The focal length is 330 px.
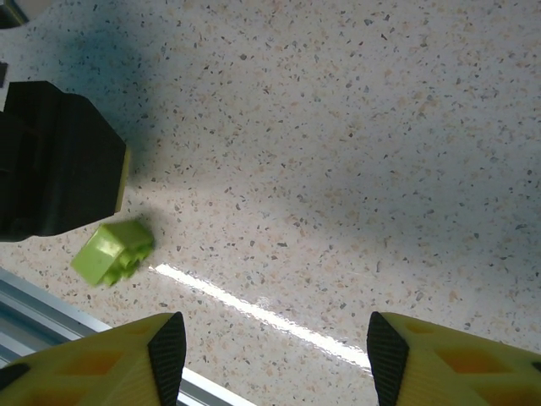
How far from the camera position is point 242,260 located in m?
0.20

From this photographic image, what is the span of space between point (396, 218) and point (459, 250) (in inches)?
1.42

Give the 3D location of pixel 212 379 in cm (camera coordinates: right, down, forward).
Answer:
(-3.7, 10.7, 20.3)

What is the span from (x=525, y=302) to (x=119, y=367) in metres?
0.19

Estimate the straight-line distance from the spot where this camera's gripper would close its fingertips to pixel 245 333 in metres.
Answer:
0.11

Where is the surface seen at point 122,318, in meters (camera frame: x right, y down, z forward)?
(-0.096, 0.073, 0.213)

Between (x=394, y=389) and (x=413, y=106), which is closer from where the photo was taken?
(x=394, y=389)

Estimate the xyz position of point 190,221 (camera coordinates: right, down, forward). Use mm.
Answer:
(-49, 9, 201)

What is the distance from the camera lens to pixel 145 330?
7.8 centimetres

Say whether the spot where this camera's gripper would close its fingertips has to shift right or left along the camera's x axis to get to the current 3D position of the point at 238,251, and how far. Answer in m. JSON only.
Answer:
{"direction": "left", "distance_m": 0.021}

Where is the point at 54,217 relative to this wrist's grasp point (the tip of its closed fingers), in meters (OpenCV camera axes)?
(-0.087, -0.030, 0.037)

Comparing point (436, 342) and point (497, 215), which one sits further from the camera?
point (497, 215)

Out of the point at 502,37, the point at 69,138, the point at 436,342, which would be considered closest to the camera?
the point at 436,342

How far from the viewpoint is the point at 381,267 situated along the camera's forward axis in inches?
7.14

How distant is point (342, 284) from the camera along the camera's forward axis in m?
0.19

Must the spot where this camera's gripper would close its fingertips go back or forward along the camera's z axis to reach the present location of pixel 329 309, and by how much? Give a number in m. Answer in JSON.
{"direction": "forward", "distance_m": 0.095}

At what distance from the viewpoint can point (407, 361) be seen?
0.224 feet

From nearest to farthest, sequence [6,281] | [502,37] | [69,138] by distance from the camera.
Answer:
[69,138]
[502,37]
[6,281]

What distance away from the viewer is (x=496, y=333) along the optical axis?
0.564ft

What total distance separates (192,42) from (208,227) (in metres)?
0.11

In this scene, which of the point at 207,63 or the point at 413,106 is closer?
the point at 413,106

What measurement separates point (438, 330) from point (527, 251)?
0.13 metres

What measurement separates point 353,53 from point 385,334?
15.2cm

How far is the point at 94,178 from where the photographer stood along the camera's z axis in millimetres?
147

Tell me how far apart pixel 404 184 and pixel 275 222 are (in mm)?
74

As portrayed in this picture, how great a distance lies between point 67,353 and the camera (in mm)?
67

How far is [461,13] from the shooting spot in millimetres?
168
